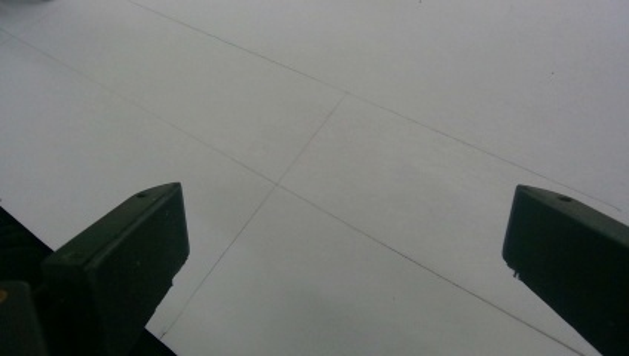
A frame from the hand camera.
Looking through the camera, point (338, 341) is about 167 millimeters away.
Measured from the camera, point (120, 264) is 62 millimeters away.
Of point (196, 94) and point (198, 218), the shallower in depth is point (198, 218).
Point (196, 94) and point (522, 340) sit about 265 millimeters from each other.
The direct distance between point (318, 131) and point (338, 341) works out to 135 millimeters.
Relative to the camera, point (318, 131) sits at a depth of 232 millimeters.
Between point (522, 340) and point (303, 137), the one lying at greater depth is point (303, 137).
